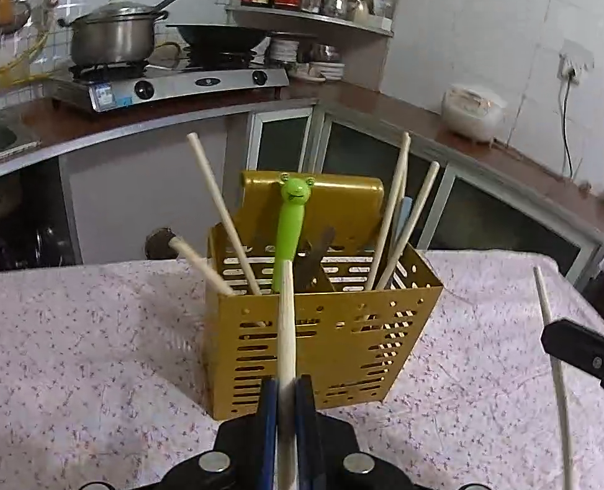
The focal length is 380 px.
From the camera, how far is point (13,159)? Tell me briefly.
Answer: From the viewpoint of this photo, point (13,159) is 23.3 inches away.
What distance is point (578,162) from the camera at? Tell me briefly.
Answer: The camera sees point (578,162) at a depth of 50.3 inches.
Based on this photo, what's the distance between point (393,8) and point (578,162)? Tell me briefly.
Answer: Point (393,8) and point (578,162) are 41.8 inches apart.
I'd like the distance from the camera to point (135,30). Tell me briefly.
Answer: Point (135,30) has a depth from the camera of 33.0 inches.
What's the depth of point (191,469) in this frame? Tell me briefly.
Answer: Point (191,469) appears at a camera distance of 2.6 inches.
Estimate how far from the lens point (393,8) is. Tell me briefly.
Answer: Point (393,8) is at a depth of 59.8 inches.
need distance point (191,469) to point (255,5)
Tell me briefly.
Answer: Between point (191,469) and point (255,5), the distance is 70.4 inches.
how much farther is point (255,5) compared to point (227,228)
Tell me briefly.
Answer: From the camera, point (255,5) is more distant than point (227,228) by 47.1 inches.
